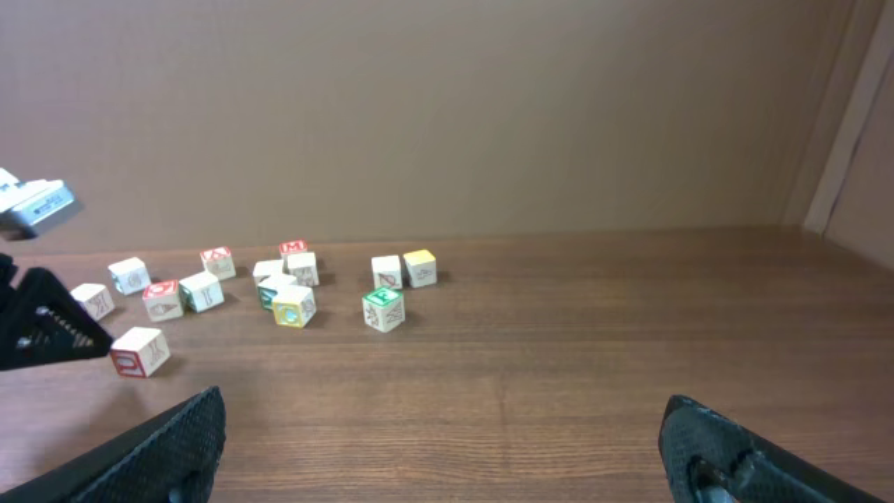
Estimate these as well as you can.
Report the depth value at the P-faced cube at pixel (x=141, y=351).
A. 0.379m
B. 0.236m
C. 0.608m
A
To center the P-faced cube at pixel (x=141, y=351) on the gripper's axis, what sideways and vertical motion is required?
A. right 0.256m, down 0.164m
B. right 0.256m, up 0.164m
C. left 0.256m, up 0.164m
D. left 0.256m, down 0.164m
D
